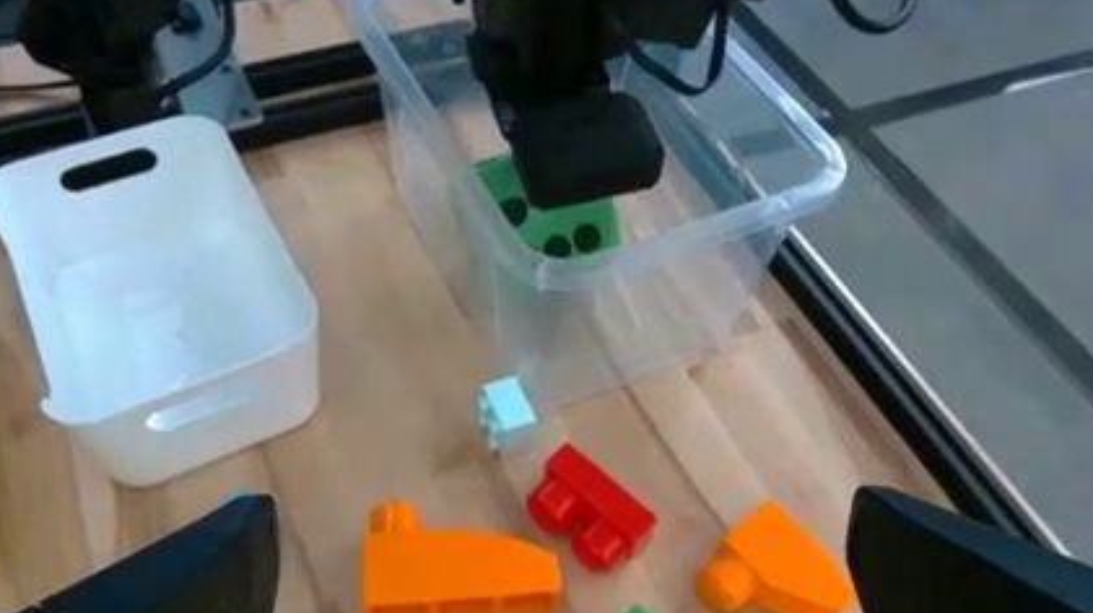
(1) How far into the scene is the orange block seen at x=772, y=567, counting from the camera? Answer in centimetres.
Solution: 42 cm.
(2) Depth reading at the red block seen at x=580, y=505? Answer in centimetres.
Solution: 44 cm.
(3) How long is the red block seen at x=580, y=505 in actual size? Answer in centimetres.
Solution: 6 cm.
